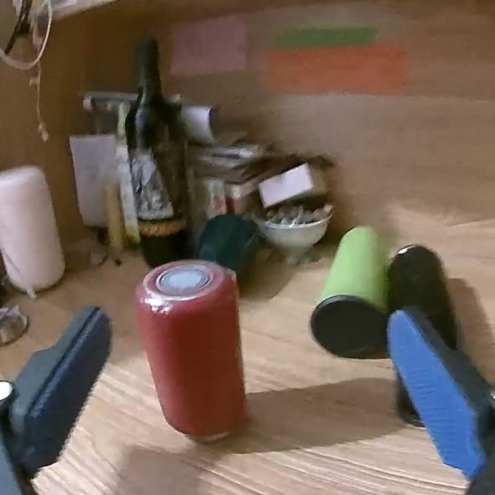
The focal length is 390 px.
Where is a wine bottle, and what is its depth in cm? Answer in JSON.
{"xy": [156, 143], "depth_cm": 44.7}
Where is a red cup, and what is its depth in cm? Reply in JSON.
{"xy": [187, 301], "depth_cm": 19.7}
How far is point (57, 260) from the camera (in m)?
0.46
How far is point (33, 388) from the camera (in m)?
0.07
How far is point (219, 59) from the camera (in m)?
0.58
